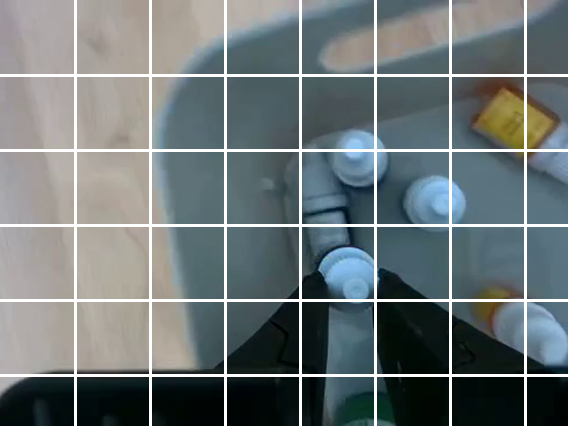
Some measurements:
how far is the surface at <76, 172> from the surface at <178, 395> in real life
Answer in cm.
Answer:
About 17.3 centimetres
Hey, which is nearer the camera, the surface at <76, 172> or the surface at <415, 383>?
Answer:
The surface at <415, 383>
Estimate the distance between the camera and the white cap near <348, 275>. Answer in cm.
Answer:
About 9.6 centimetres
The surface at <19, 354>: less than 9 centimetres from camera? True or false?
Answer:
False
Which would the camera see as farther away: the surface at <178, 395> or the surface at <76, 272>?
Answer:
The surface at <76, 272>
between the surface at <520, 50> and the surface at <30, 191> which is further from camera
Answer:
The surface at <30, 191>
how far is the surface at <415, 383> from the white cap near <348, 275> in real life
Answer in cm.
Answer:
About 3.2 centimetres
